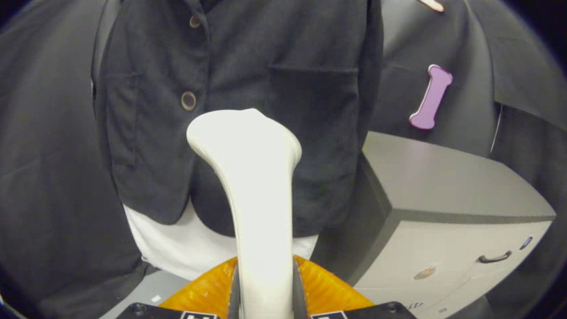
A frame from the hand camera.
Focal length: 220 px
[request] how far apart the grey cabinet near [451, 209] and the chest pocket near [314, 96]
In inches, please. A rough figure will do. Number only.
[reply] 8
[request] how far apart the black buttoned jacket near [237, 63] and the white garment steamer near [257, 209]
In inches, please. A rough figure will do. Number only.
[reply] 7
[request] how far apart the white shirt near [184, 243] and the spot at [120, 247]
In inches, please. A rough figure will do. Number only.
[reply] 44
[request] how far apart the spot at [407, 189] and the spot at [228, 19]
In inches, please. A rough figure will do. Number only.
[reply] 12
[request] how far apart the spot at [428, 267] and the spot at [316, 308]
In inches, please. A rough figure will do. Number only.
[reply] 9
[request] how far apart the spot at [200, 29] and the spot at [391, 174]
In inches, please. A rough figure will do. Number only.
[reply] 12
